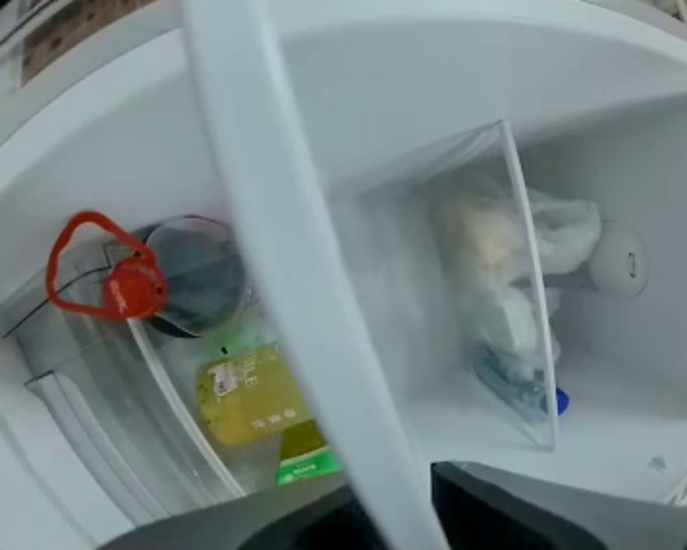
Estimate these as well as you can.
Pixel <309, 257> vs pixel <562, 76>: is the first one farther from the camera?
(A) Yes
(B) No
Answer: B
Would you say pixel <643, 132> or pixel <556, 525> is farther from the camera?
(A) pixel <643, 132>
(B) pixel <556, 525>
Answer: A
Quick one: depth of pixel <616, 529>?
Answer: 3 cm
